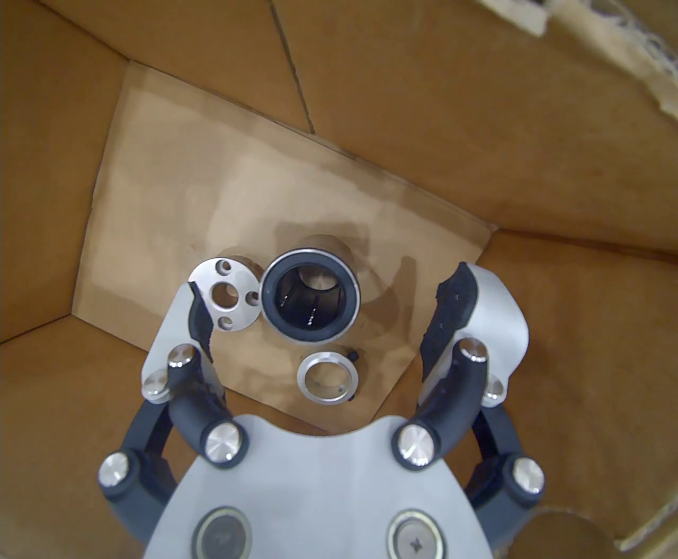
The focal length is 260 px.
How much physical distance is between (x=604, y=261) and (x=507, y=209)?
47 mm

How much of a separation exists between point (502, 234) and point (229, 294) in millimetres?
199

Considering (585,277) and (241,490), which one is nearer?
(241,490)

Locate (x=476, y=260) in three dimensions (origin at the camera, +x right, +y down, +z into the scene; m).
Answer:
(0.106, -0.008, 0.183)

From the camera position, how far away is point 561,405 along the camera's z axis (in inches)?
3.48

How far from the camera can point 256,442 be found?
0.188 ft

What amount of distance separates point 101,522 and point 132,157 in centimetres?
22.0

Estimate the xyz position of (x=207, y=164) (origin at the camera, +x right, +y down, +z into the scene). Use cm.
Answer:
(-8.7, -7.4, 17.4)

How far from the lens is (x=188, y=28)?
0.09 meters

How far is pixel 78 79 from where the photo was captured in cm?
13.8

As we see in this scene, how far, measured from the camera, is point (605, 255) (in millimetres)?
96

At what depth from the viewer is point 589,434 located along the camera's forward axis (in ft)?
0.25

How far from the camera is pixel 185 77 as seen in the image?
15.1 cm

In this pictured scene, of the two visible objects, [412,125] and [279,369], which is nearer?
[412,125]

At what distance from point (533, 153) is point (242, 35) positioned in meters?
0.10

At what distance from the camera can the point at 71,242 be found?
0.18 meters

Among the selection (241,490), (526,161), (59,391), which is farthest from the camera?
(59,391)

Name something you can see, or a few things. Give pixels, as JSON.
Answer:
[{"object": "small silver ring", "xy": [326, 378]}, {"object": "black-rimmed cylinder", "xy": [312, 300]}]
